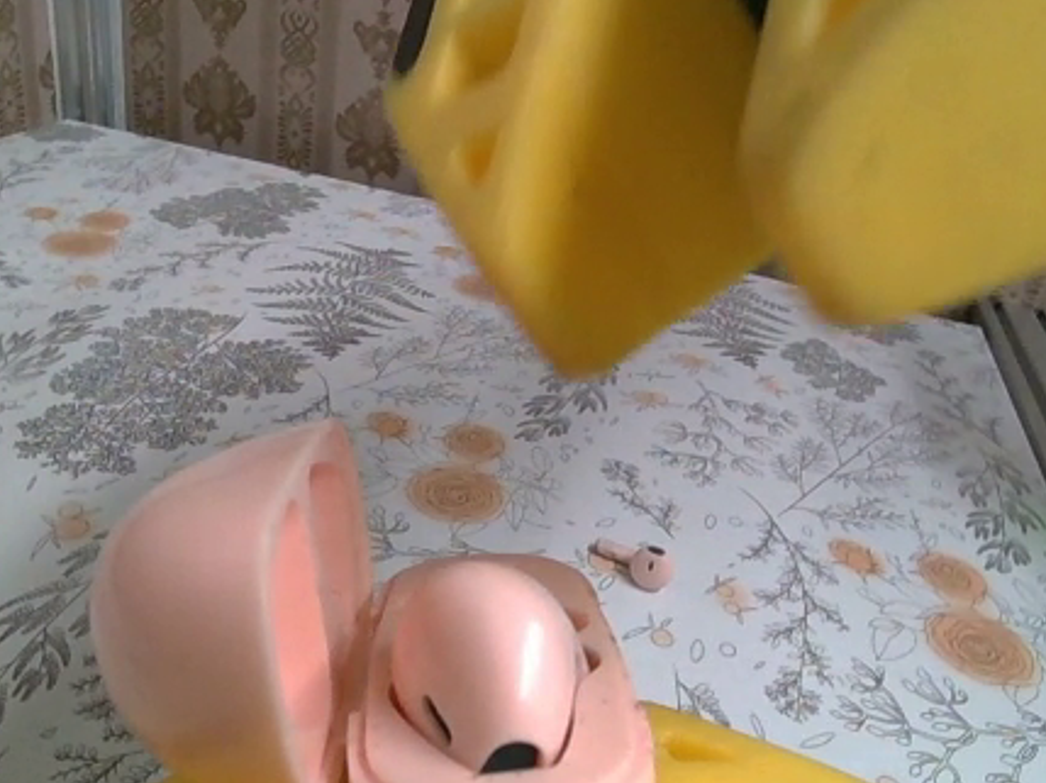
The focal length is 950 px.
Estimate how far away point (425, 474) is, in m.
0.392
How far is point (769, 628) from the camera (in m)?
0.337
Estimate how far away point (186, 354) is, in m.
0.453
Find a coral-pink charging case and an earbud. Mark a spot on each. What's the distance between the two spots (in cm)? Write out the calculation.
Coral-pink charging case: pixel (240, 620), depth ≈ 5.4 cm
Earbud: pixel (483, 652), depth ≈ 5.9 cm
Offset across the image ≈ 1.4 cm
Depth offset = 5.9 − 5.4 = 0.5 cm
Distance = √(offset across the image² + depth offset²) = √(1.4² + 0.5²) = 1.5 cm
